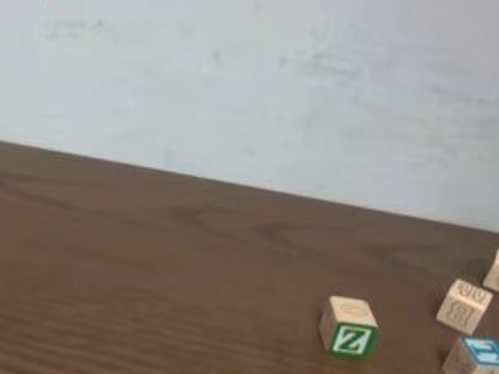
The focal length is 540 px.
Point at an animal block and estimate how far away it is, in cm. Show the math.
Pixel: (349, 328)
Edge pixels: (344, 356), (353, 297)
Apparent span = √((353 - 344)² + (356 - 297)²) = 60 px
Actual span ≈ 4.2 cm
Depth = focal length · actual span / apparent span = 540 · 4.2 / 60 = 37.8 cm
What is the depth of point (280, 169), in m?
0.590
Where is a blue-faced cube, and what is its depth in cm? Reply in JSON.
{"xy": [478, 364], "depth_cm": 35.0}
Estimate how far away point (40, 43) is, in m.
0.540
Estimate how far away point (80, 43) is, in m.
0.537
